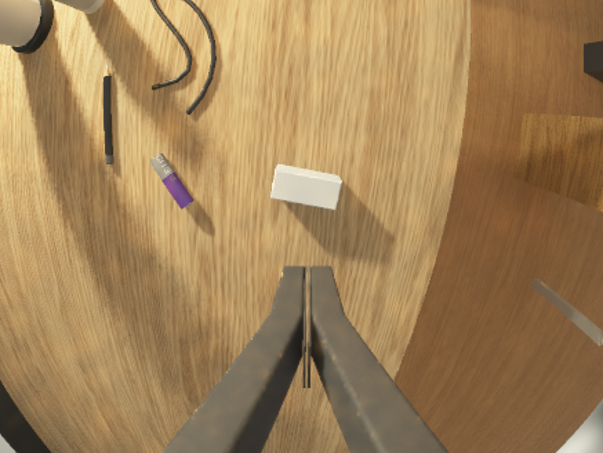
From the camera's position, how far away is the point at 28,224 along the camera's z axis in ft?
1.148

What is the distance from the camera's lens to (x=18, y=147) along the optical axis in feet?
1.011

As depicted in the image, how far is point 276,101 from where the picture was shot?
0.300 m

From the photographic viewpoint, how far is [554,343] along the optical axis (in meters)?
1.663

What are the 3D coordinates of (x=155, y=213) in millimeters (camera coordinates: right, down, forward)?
(-177, -13, 342)

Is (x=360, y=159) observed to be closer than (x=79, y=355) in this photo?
Yes

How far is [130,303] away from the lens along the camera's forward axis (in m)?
0.390

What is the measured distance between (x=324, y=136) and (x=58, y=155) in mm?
353

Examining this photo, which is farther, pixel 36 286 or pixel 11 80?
pixel 36 286

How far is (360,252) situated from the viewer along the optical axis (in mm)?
360

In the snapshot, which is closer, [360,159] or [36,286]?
[360,159]

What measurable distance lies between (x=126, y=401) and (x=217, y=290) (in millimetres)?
377

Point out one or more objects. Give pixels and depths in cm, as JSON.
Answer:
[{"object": "pen", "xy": [108, 116], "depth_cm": 29.3}, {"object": "battery", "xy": [171, 181], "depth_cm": 31.2}, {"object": "block", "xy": [305, 187], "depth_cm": 29.6}]

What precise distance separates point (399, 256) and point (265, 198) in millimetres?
175

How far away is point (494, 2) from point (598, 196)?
97.2cm

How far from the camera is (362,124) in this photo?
0.309m

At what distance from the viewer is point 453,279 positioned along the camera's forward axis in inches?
55.49

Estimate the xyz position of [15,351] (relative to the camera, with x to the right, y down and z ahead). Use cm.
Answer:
(-66.9, 32.4, 46.4)
